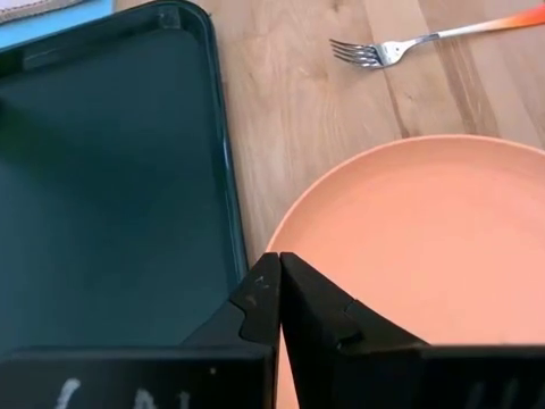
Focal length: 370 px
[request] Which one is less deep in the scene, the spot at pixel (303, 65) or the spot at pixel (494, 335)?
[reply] The spot at pixel (494, 335).
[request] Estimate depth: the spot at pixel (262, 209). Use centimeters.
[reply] 29.5 centimetres.
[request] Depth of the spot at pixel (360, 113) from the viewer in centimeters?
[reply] 31.0 centimetres.
